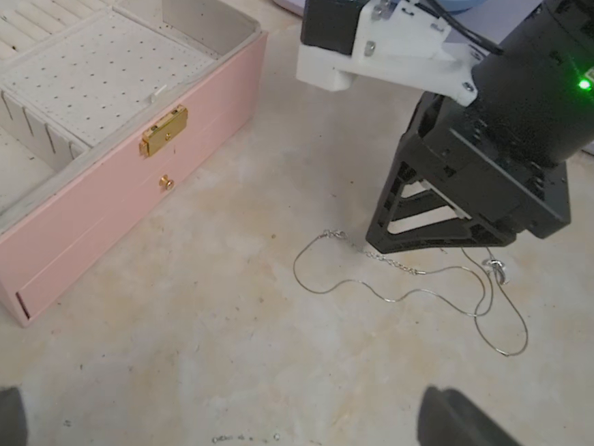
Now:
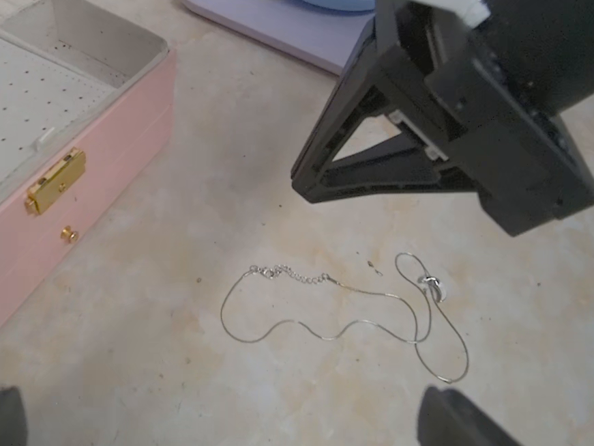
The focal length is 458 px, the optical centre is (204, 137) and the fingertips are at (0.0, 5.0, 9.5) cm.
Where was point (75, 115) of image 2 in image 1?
[181, 78]
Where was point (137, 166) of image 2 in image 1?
[224, 135]
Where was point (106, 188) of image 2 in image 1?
[199, 148]
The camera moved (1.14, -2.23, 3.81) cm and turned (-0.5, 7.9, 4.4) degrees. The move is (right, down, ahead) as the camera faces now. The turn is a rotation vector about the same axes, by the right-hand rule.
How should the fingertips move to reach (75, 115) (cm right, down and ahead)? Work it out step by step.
In image 1: (181, 78)
Lens distortion: small, but non-square pixels can throw off triangulation
Depth by eye ≈ 24.2 cm
Right of the camera = (x - centre x) × depth / focal length = (75 - 204) × 24.2 / 458 = -6.8 cm
Down from the camera = (y - centre y) × depth / focal length = (115 - 137) × 24.2 / 458 = -1.2 cm
From the fingertips = (right, down, depth) - fingertips = (-6.8, -1.2, 24.2) - (0.0, 5.0, 9.5) = (-6.8, -6.2, 14.7) cm
Between the fingers? no
